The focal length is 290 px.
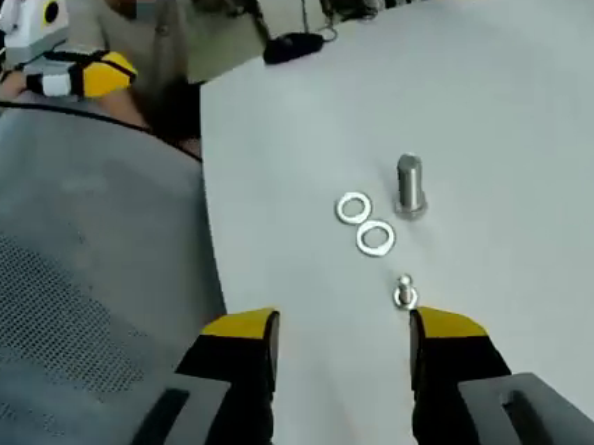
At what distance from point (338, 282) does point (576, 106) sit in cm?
38.9

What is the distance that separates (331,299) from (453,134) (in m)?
0.222

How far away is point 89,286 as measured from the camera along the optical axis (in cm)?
20.7

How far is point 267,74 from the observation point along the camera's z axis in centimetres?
46.4

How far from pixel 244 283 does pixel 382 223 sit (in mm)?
145

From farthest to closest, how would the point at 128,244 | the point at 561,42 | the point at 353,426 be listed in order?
the point at 561,42, the point at 128,244, the point at 353,426

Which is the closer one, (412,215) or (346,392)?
(346,392)

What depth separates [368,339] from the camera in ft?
0.735

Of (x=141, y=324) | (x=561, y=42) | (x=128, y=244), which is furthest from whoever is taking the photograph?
(x=561, y=42)

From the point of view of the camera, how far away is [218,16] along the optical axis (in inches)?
119.26

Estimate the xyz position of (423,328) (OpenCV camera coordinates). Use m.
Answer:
(0.039, 0.036, 0.086)

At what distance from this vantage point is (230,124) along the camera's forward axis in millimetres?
421

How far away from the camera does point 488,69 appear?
12.46 inches

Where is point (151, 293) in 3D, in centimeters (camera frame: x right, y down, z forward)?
(-14.2, 7.2, 25.8)

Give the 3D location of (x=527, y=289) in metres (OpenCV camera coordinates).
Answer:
(0.190, 0.065, 0.190)

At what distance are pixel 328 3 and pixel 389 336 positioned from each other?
95.71 inches

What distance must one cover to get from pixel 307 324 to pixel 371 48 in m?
0.428

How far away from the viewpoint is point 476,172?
0.257 m

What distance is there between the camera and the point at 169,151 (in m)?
0.370

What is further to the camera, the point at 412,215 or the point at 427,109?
the point at 427,109

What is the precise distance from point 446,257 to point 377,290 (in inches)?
2.65

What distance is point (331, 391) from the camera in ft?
0.697

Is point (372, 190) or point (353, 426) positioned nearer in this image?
point (353, 426)
